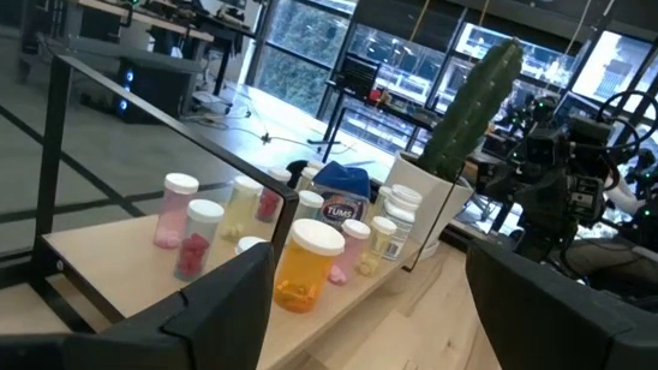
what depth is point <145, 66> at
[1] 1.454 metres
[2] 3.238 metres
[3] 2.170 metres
2

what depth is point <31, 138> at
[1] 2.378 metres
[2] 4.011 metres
1

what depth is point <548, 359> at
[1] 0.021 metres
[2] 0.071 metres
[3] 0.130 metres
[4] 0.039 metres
2

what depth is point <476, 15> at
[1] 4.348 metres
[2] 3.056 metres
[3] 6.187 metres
1

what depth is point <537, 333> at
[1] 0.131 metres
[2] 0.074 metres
2

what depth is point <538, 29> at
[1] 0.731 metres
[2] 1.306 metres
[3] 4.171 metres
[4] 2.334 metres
3

